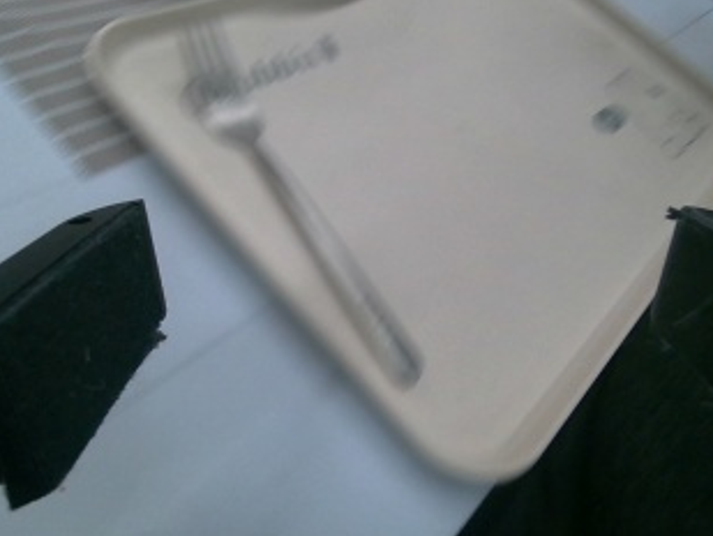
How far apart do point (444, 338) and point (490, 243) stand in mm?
61

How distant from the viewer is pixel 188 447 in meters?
0.16

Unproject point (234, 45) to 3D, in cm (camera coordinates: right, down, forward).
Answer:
(-6.4, -11.8, 26.5)

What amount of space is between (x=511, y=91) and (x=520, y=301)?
0.15 meters

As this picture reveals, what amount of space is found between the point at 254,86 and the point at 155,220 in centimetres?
9.2

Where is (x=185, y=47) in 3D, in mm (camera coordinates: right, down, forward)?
(-87, -112, 255)

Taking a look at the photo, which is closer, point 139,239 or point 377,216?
point 139,239

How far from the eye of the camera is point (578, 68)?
0.35m

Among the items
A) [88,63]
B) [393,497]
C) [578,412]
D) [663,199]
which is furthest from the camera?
[663,199]

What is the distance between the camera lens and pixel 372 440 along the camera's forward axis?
0.594 feet

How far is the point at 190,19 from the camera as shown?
261 mm

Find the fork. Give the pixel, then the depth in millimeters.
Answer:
[310,234], 216 millimeters

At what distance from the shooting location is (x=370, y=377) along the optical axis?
0.19 meters

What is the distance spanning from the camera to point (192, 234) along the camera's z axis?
20.6 centimetres

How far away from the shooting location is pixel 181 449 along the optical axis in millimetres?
163

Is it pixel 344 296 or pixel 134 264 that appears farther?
pixel 344 296

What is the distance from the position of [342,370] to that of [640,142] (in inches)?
10.32

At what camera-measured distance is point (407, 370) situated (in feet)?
0.64
